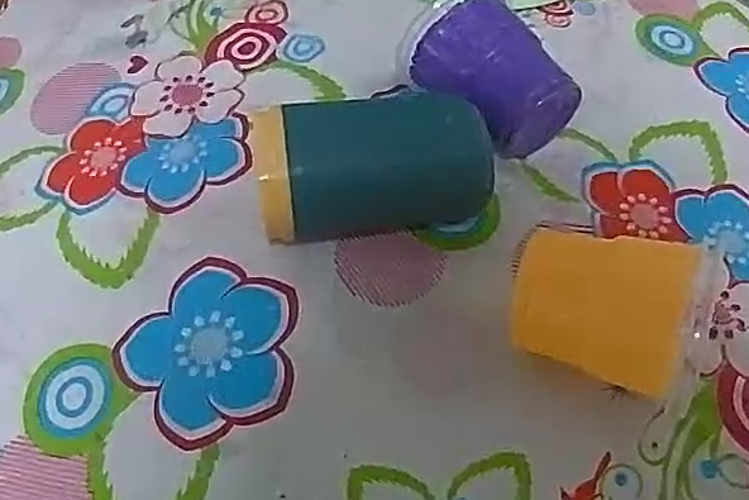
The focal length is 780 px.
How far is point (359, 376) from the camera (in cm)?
34.3
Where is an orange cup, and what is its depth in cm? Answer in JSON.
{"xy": [620, 310], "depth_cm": 29.7}
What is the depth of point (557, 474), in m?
0.321
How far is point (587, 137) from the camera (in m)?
0.420
